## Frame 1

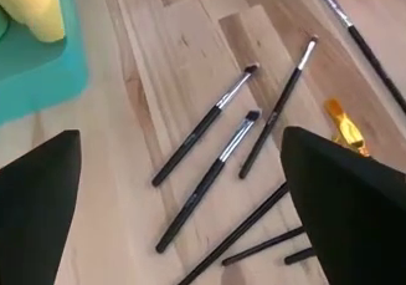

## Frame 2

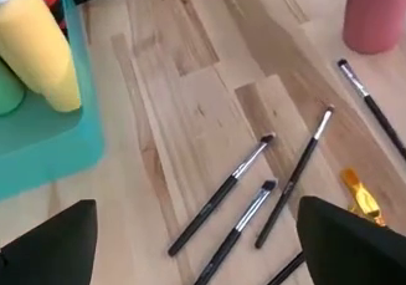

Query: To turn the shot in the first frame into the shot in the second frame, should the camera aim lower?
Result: No
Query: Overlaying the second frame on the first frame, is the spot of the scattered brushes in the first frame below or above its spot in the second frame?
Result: Above
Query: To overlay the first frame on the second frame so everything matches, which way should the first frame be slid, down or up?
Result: Down
